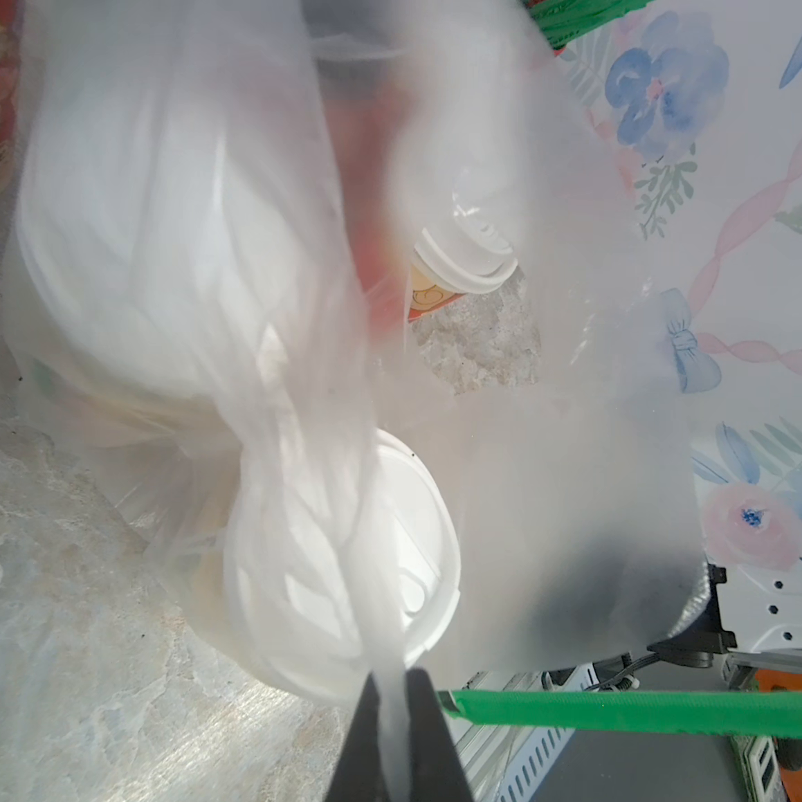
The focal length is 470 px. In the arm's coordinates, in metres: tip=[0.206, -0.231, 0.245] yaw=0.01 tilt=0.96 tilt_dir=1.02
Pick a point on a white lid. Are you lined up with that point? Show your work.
White lid: pixel (473, 272)
Where the gripper would land if it went straight down: (168, 613)
Offset right in the picture ≈ 0.084 m
Offset up in the picture ≈ 0.154 m
Picture right, in the arm's axes = (cos(yaw), sin(yaw)) = (cos(0.01), sin(0.01)) = (1.000, 0.010)
Picture up, in the arm's axes = (-sin(yaw), cos(yaw)) = (-0.010, 1.000)
Move = offset right × picture right + offset up × picture up = 0.084 × (1.000, 0.010) + 0.154 × (-0.010, 1.000) = (0.082, 0.155) m
Goal = tip + move = (0.206, -0.231) + (0.082, 0.155) = (0.288, -0.076) m
Length of the move = √(0.082² + 0.155²) = 0.175 m
Lined up (within 0.02 m)? 0.175 ≥ 0.02, so no
